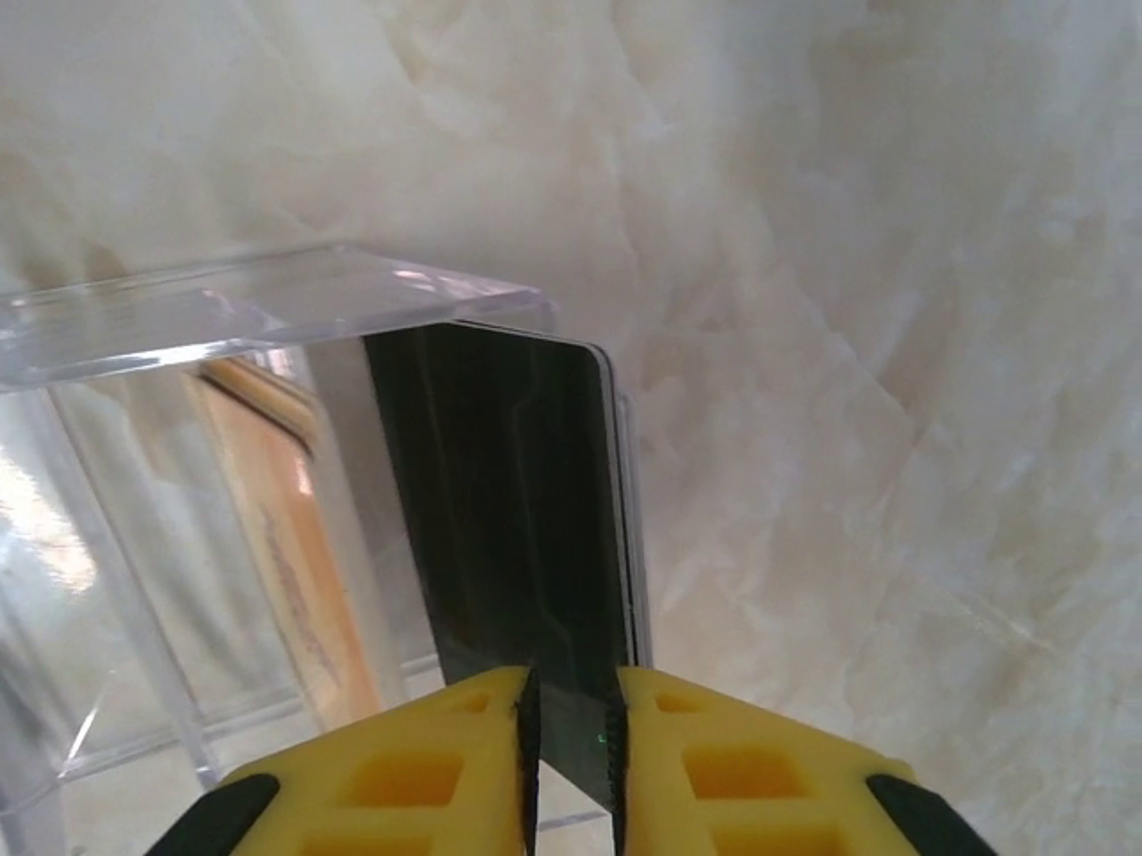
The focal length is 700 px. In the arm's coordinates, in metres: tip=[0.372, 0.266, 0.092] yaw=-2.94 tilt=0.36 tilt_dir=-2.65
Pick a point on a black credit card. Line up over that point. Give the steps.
Black credit card: pixel (509, 518)
Going straight down, the gripper lands at: (530, 615)
Gap right in the picture ≈ 0.000 m
Gap up in the picture ≈ 0.013 m
Picture right, in the arm's axes = (cos(yaw), sin(yaw)) = (cos(-2.94), sin(-2.94)) = (-0.980, -0.200)
Picture up, in the arm's axes = (-sin(yaw), cos(yaw)) = (0.200, -0.980)
Move = gap right × picture right + gap up × picture up = 0.000 × (-0.980, -0.200) + 0.013 × (0.200, -0.980) = (0.003, -0.013) m
New position = tip + move = (0.372, 0.266) + (0.003, -0.013) = (0.375, 0.253) m
Length of the move = √(0.003² + (-0.013)²) = 0.013 m
Lined up to begin with (within 0.02 m)? 0.013 < 0.02, so yes
